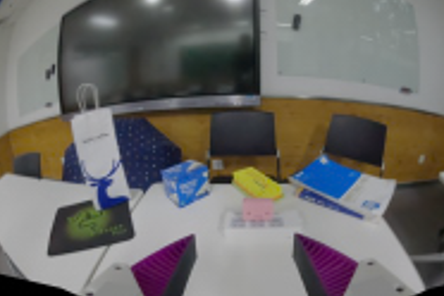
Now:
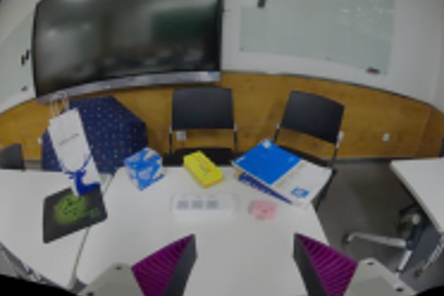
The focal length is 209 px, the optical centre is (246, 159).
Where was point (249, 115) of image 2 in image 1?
[289, 143]
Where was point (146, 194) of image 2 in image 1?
[188, 211]
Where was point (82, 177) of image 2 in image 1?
[107, 187]
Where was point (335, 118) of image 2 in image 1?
[379, 138]
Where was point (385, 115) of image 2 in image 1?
[420, 136]
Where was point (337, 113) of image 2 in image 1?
[381, 133]
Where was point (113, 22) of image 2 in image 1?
[146, 41]
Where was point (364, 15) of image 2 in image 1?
[391, 33]
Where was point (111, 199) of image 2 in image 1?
[140, 216]
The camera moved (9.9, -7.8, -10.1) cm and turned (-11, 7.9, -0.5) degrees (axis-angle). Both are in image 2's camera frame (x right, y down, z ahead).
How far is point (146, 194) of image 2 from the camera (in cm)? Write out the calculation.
In image 1: (188, 211)
Lens distortion: too large to triangulate
Estimated depth: about 63.1 cm
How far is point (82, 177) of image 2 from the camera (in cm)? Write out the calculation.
In image 1: (107, 187)
Lens distortion: too large to triangulate
Estimated depth: about 55.3 cm
